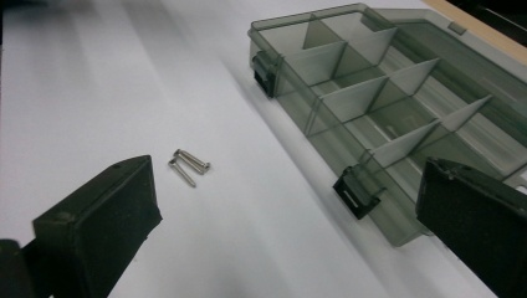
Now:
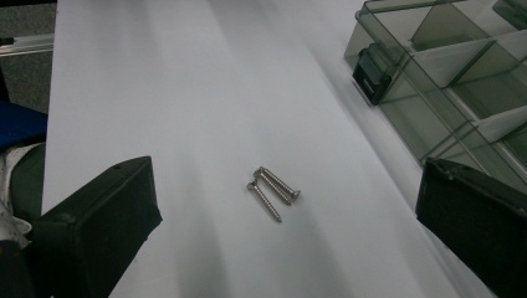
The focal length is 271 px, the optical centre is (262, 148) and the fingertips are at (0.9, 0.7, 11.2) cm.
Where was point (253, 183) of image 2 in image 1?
[173, 161]
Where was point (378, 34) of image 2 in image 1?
[262, 44]
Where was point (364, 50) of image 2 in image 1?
[255, 57]
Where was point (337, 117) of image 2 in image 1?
[242, 109]
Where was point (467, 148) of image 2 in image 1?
[328, 126]
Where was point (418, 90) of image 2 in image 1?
[292, 82]
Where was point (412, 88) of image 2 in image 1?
[288, 82]
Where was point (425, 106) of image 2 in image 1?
[299, 94]
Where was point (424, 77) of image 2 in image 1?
[293, 72]
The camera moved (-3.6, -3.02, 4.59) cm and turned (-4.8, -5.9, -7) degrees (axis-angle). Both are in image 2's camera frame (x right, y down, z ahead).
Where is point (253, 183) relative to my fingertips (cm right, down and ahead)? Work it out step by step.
Match in image 1: (173, 161)
Lens distortion: small
With the camera's turn undone = (173, 161) rotated by (4.8, 5.9, 7) degrees = (203, 129)
Shift in y = 129 - 183 = -54 px
Pixels from centre = 129 - 148 = -19 px
Depth = (focal length * move down - pixels from centre * move ahead) / shift = (271 * (-3.02) - (-19) * 4.59) / (-54) = (-818.42 - (-87.21)) / (-54) = -731.21 / (-54) = 13.5 cm
Right of the camera = (x - centre x) * depth / focal length = (253 - 262) * 13.5 / 271 = -0.4 cm
Down from the camera = (y - centre y) * depth / focal length = (183 - 148) * 13.5 / 271 = 1.7 cm
From the fingertips = (right, down, depth) - fingertips = (-0.4, 1.7, 13.5) - (0.9, 0.7, 11.2) = (-1.3, 1.0, 2.3) cm
Between the fingers? no
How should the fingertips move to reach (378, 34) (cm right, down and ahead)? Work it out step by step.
Match in image 1: (262, 44)
Lens distortion: small
With the camera's turn undone = (262, 44) rotated by (4.8, 5.9, 7) degrees = (305, 19)
Shift in x = 305 - 378 = -73 px
Pixels from centre = 305 - 262 = 43 px
Depth = (focal length * move right - pixels from centre * move ahead) / shift = (271 * (-3.6) - 43 * 4.59) / (-73) = (-975.6 - 197.37) / (-73) = -1172.97 / (-73) = 16.1 cm
Right of the camera = (x - centre x) * depth / focal length = (378 - 262) * 16.1 / 271 = 6.9 cm
Down from the camera = (y - centre y) * depth / focal length = (34 - 148) * 16.1 / 271 = -6.8 cm
From the fingertips = (right, down, depth) - fingertips = (6.9, -6.8, 16.1) - (0.9, 0.7, 11.2) = (6.0, -7.5, 4.9) cm
Between the fingers? no
